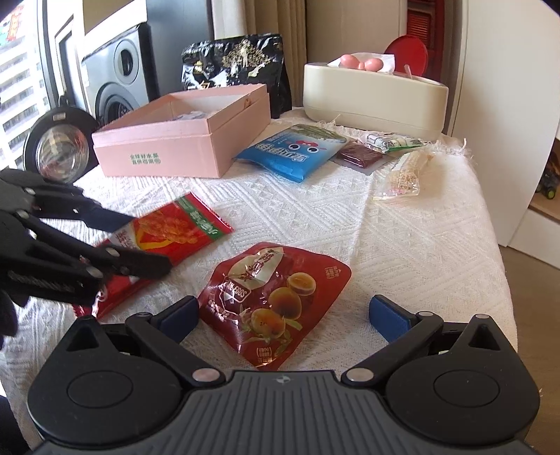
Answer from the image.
What's the depth to the point at (366, 114), in cm? Leave out the unit. 35.7
Distance of the point at (92, 81) from the lens, in cm? Leave out the unit. 79.7
how far between the egg-snack pouch located at (277, 297) and the chilli-snack packet located at (168, 238)
Report lengths in cm. Leave out the unit. 10.2
The point at (446, 320) and the point at (259, 128): distance, in cm? Leave out the unit. 33.8
Q: distance between the point at (366, 114) and the point at (455, 230), in cm? Leave out the unit. 24.4
Out of the chilli-snack packet located at (168, 238) and the egg-snack pouch located at (277, 297), which one is the farther away? chilli-snack packet
Estimate how far from the lens the point at (446, 320) is. Report lengths in cm. Leave out the unit. 13.7
